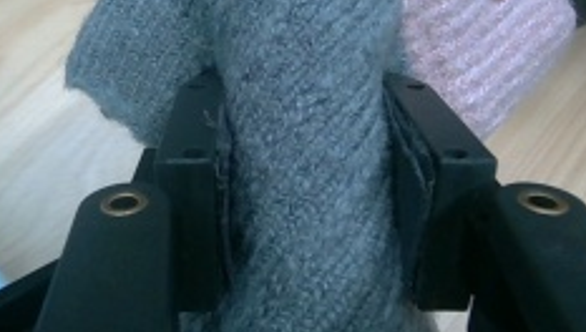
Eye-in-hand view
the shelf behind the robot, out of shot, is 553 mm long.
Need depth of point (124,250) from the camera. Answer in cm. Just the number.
6.5

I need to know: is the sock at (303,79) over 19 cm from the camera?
no

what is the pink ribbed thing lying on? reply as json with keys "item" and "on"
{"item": "pink ribbed thing", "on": "pale wood-look surface"}

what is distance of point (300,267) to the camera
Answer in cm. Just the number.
8.3

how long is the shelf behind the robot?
the shelf behind the robot is 553 mm long.

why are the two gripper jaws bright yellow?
they're not, they're black

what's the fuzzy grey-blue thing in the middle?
a piece of knitted fabric, maybe a sock

